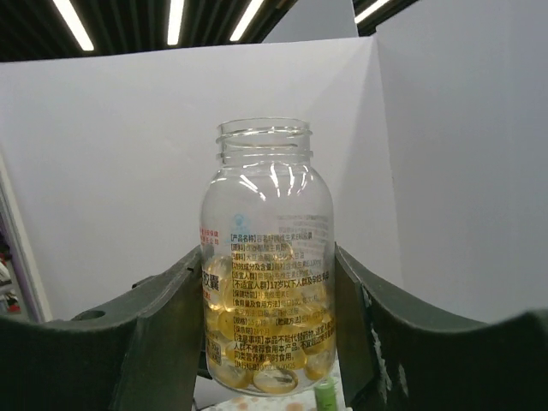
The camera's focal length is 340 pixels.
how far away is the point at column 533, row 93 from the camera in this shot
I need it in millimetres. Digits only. 642
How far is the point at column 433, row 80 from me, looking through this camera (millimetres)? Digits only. 849
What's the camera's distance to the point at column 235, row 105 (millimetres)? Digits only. 876
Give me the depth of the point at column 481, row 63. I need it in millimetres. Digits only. 725
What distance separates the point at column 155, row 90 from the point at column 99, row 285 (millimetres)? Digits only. 497
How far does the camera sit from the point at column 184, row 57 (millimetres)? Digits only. 823
